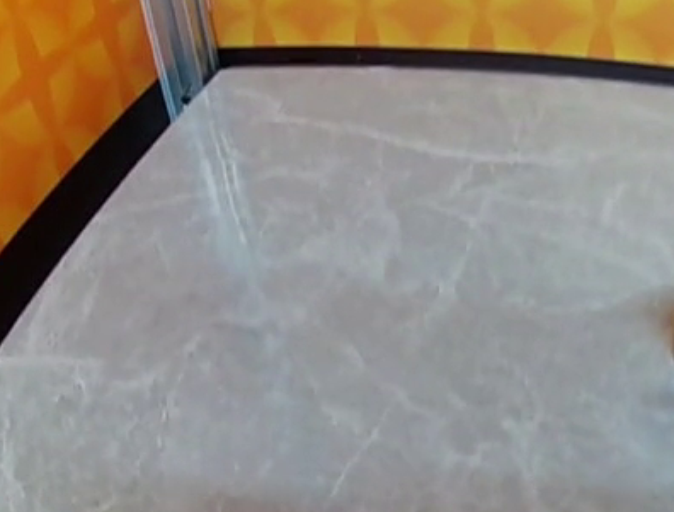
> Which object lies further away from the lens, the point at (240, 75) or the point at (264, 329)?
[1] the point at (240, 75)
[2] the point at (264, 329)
1
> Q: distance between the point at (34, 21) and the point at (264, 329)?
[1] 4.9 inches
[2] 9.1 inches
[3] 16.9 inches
2
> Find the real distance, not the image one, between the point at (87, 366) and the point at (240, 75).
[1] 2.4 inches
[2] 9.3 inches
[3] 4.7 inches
2
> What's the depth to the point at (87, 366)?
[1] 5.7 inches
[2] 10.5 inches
2
